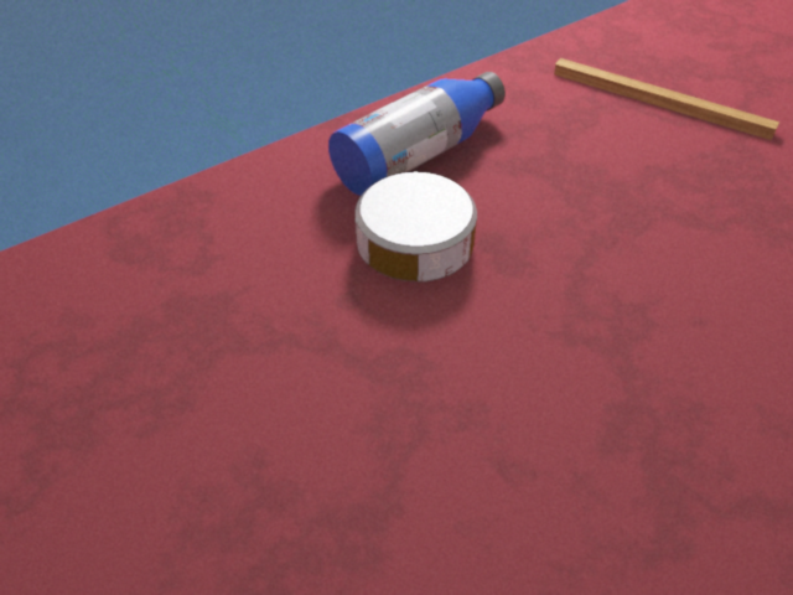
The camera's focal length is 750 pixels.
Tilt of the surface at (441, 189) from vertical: 90°
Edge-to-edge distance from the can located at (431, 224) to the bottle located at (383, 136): 1.0 centimetres
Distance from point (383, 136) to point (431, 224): 9.1 centimetres
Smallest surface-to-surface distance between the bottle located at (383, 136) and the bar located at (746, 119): 9.5 centimetres
